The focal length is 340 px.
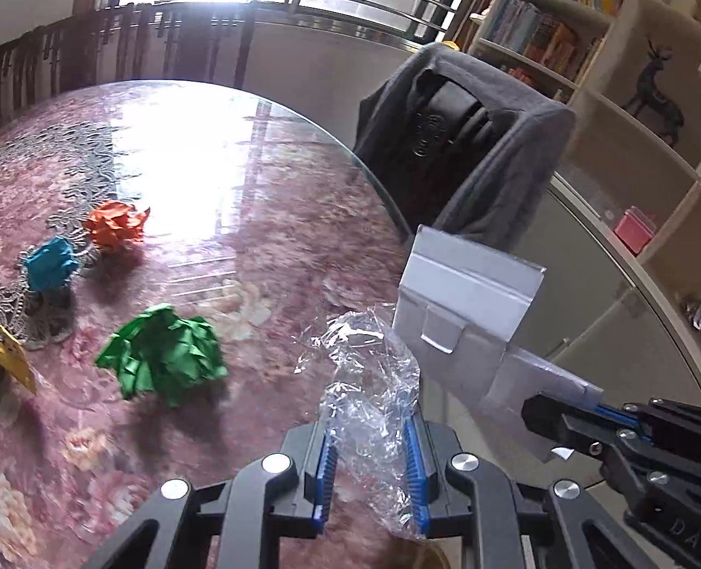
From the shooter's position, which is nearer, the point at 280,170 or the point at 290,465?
the point at 290,465

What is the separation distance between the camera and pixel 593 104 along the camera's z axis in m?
0.709

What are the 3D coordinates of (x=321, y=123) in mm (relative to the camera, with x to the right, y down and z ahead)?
(-121, -653, 1255)

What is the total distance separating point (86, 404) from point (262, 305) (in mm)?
161

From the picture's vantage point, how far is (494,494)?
0.060 meters

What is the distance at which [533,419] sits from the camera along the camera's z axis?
11.9 centimetres

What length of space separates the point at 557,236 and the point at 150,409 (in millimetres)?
928

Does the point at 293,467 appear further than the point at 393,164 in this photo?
No

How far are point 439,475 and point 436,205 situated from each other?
52.3 cm

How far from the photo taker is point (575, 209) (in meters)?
0.721

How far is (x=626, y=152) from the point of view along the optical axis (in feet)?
2.157

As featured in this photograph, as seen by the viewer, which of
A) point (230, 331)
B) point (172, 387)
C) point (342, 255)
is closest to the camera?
point (172, 387)

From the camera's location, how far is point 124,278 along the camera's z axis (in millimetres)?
243

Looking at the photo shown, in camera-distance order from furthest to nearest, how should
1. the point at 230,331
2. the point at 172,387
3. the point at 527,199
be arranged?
the point at 527,199
the point at 230,331
the point at 172,387

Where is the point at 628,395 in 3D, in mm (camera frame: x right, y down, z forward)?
(703, 264, 604)

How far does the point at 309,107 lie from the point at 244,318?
1168 millimetres

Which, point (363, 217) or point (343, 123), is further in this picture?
point (343, 123)

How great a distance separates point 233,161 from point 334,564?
443 mm

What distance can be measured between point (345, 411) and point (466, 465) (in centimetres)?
4.3

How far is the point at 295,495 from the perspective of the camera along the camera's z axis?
7.0 centimetres

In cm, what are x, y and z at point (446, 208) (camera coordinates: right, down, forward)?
(14.2, -11.6, 48.3)

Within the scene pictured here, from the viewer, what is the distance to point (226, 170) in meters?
0.390

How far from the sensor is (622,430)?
0.286 feet
